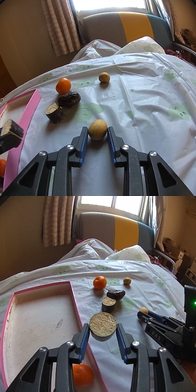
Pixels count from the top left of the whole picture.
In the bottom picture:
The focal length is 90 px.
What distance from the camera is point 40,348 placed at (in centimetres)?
6.1

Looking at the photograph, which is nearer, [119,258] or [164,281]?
[164,281]

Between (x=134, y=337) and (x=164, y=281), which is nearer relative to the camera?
(x=134, y=337)

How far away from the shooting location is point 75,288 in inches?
10.69

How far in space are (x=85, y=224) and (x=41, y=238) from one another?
1.737 feet

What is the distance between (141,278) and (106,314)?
29.8 centimetres

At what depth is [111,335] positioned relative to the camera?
107 millimetres

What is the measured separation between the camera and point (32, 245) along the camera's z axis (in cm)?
78.9

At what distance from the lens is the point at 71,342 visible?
7.5 centimetres

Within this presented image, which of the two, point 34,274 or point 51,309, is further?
point 34,274

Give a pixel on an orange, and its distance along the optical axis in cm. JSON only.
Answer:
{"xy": [83, 374], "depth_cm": 8.8}

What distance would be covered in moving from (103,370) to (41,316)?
0.573 ft

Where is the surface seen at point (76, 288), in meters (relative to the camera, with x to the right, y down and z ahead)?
(-0.067, -0.018, 0.274)

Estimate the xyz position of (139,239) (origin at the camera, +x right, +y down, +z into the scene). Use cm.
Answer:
(55.4, -77.5, 103.1)

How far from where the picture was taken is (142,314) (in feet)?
0.643

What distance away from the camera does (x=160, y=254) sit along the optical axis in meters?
1.120

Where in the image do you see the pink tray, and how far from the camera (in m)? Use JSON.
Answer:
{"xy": [49, 316], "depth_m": 0.188}

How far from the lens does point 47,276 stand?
30.1cm

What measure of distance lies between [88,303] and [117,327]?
5.52 inches
